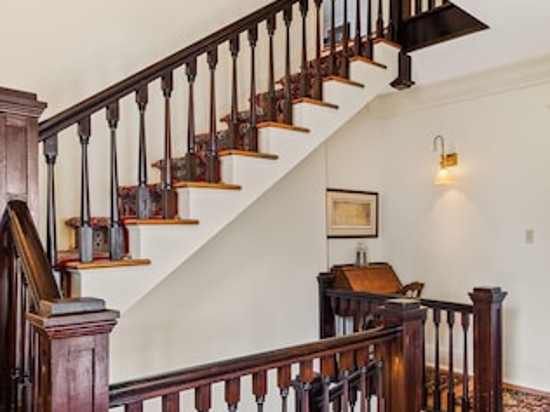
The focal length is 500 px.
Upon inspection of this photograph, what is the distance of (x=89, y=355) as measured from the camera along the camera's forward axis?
4.96 ft

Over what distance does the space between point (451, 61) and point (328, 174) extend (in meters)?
1.50

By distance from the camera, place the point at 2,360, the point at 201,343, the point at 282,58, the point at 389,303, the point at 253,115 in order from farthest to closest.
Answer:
the point at 282,58, the point at 201,343, the point at 253,115, the point at 389,303, the point at 2,360

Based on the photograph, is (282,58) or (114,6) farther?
(282,58)

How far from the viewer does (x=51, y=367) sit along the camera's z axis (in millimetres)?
1469

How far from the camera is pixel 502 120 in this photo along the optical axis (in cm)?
403

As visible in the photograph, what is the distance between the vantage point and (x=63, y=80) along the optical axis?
11.4ft

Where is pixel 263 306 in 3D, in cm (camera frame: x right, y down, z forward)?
(-7, 83, 414)

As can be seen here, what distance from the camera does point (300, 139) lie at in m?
3.32

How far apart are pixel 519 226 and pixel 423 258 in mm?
1067

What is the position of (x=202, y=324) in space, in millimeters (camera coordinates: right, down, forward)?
(-506, 887, 3834)

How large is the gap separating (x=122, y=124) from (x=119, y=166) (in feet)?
0.93

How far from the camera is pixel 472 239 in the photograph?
422 centimetres

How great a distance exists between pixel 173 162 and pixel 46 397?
1.98 metres

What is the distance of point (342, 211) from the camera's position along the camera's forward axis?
484 centimetres

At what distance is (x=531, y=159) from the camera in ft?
12.4

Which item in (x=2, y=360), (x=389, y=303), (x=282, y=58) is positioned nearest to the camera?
(x=2, y=360)

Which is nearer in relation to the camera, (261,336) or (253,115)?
(253,115)

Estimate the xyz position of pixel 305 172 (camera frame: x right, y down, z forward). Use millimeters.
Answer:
(296, -285, 4485)

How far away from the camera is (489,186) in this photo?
13.4ft

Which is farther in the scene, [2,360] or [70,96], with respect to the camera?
[70,96]

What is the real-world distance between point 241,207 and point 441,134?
7.90 ft

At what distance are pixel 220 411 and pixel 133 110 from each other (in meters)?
2.23
